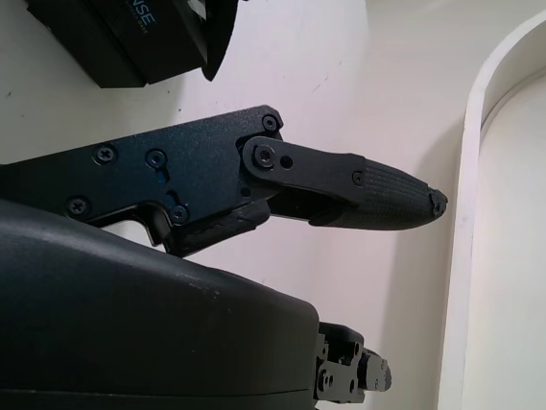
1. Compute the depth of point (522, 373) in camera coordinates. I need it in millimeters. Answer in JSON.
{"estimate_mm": 474}
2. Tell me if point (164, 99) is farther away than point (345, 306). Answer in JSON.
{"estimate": false}
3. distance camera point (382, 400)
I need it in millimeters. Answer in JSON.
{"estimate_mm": 529}
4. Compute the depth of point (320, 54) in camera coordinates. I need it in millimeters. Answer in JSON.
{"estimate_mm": 669}
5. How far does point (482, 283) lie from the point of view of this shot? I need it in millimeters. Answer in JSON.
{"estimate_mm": 543}
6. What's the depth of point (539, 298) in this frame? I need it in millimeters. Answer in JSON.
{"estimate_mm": 507}
